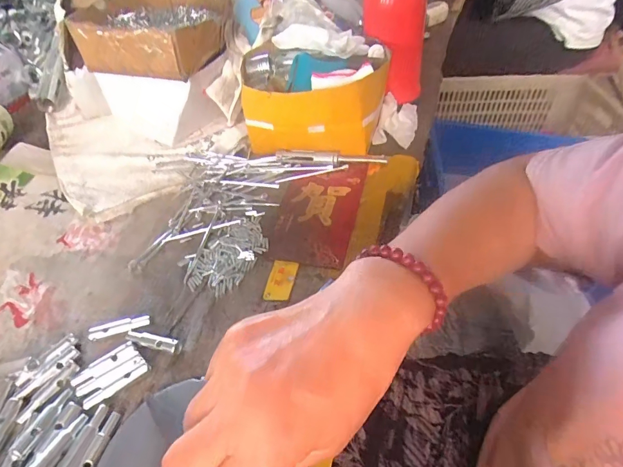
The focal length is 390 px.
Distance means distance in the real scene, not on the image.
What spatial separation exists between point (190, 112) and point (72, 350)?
0.366 meters

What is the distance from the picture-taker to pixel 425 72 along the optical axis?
0.887m

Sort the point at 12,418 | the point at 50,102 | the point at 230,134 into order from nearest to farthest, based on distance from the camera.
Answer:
the point at 12,418, the point at 230,134, the point at 50,102

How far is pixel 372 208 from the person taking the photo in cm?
42.1

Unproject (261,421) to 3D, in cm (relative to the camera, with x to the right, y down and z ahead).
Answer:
(-2.3, 8.7, 18.0)

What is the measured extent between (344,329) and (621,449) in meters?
0.166

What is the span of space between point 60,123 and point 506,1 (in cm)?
120.1

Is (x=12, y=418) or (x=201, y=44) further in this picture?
(x=201, y=44)

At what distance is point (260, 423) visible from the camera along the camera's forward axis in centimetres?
18.0

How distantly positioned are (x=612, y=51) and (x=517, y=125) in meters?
0.634

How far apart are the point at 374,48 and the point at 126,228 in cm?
36.5

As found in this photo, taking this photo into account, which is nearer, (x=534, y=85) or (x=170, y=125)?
(x=170, y=125)

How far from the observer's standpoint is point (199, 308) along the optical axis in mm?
351

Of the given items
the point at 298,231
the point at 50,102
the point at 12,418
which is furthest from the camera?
the point at 50,102

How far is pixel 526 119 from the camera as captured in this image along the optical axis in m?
1.287

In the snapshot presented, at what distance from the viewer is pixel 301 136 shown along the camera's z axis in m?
0.472

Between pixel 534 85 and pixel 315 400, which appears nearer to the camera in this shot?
pixel 315 400

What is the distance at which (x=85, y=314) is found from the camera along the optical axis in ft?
1.178

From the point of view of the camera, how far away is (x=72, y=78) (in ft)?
1.799

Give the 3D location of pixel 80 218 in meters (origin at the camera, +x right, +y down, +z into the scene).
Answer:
(-0.266, -0.017, 0.448)

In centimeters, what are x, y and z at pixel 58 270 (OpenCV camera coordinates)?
(-25.7, 3.8, 39.7)

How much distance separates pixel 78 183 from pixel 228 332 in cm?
39.4

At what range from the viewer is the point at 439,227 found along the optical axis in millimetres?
293
